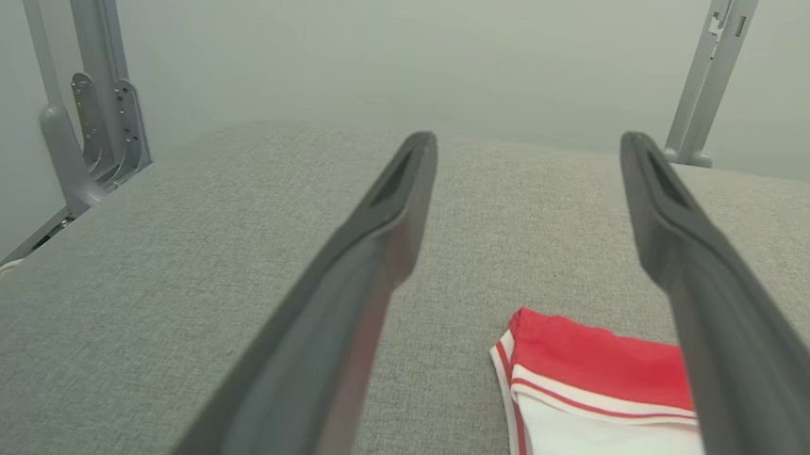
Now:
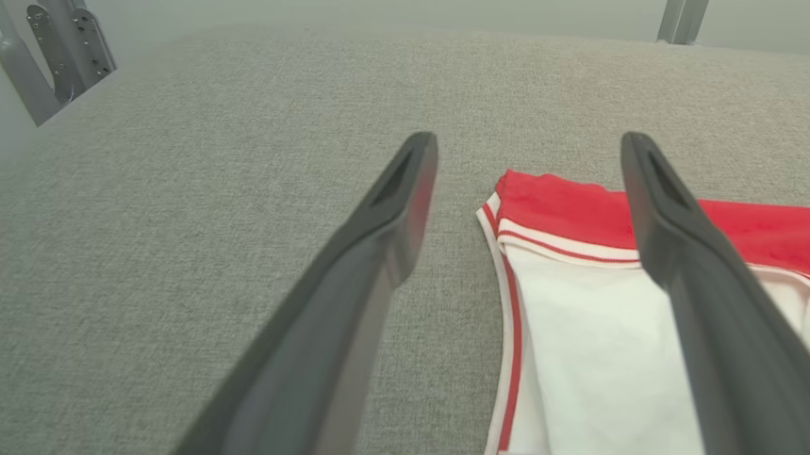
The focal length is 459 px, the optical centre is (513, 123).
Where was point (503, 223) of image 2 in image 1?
[515, 369]
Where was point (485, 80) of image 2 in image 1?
[502, 201]
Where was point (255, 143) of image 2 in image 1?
[286, 257]
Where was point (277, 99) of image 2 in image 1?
[309, 209]
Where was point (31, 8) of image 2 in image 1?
[77, 76]
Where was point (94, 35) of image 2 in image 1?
[131, 105]
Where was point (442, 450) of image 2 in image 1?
out of view
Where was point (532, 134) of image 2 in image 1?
[545, 264]
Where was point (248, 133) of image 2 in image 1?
[281, 245]
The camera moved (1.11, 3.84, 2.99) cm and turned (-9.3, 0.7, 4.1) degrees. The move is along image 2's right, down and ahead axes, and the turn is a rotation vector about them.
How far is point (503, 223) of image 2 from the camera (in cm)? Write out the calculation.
Same point in image 1: (515, 369)
Lens distortion: small
With the camera's turn undone = (515, 369) rotated by (9.3, -0.7, -4.1) degrees = (523, 280)
Disparity in y = 280 − 223 = 57 px
Pixels from centre = 280 − 123 = 157 px
Depth = (focal length × move down − pixels from centre × move ahead) ÷ disparity = (459 × 3.84 − 157 × 2.99) ÷ 57 = (1762.56 − 469.43) ÷ 57 = 1293.13 ÷ 57 = 22.7 cm
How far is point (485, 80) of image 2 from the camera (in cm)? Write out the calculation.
Same point in image 1: (502, 201)
Lens distortion: small
With the camera's turn undone = (502, 201) rotated by (9.3, -0.7, -4.1) degrees = (499, 127)
Disparity in y = 127 − 80 = 47 px
Pixels from centre = 127 − 123 = 4 px
Depth = (focal length × move down − pixels from centre × move ahead) ÷ disparity = (459 × 3.84 − 4 × 2.99) ÷ 47 = (1762.56 − 11.96) ÷ 47 = 1750.6 ÷ 47 = 37.2 cm
